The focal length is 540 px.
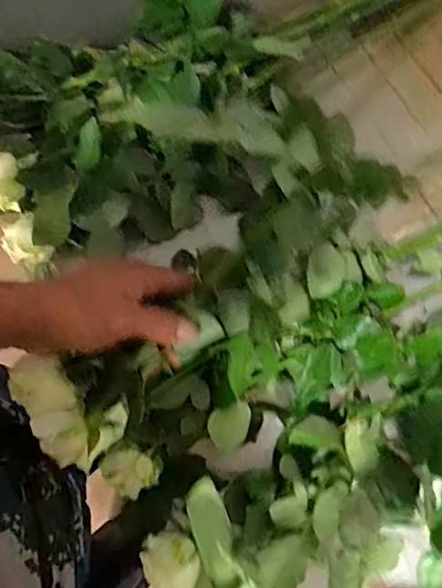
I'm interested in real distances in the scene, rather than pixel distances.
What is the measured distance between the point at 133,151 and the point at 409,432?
1.335 ft

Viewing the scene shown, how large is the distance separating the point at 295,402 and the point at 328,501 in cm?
9.7

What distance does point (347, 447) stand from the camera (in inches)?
19.20

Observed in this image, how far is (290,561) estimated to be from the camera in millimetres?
480

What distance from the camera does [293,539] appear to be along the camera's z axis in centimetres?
47.3

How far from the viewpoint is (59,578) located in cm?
42.3

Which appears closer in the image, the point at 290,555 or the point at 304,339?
the point at 290,555

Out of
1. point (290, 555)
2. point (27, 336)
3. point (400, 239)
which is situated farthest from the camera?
point (400, 239)

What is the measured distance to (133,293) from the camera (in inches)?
14.73

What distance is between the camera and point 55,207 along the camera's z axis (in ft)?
1.68

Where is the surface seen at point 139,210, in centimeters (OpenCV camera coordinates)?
(-8.8, -9.0, 58.1)

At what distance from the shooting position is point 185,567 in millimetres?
474

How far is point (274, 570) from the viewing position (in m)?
0.47

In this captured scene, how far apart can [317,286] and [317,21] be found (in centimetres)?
34.6

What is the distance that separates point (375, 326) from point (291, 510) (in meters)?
0.19

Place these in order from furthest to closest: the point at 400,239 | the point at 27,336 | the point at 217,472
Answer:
the point at 400,239, the point at 217,472, the point at 27,336

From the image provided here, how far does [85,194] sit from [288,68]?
28.3 cm

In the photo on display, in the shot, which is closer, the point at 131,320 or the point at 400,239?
the point at 131,320

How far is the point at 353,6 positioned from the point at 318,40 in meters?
0.07

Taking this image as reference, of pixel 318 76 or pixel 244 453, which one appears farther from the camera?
pixel 318 76

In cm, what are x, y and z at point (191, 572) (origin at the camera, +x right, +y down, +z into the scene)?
(-2.6, 24.5, 47.1)

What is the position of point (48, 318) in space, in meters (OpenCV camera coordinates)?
(-0.116, 0.017, 0.361)

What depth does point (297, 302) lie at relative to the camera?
0.41m
